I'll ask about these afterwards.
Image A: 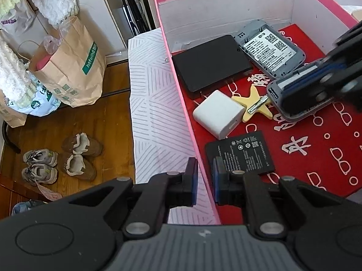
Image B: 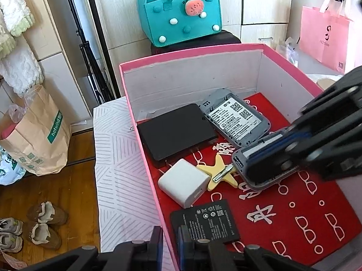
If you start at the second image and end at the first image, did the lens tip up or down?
down

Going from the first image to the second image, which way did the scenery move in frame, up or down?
down

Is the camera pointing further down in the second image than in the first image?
no

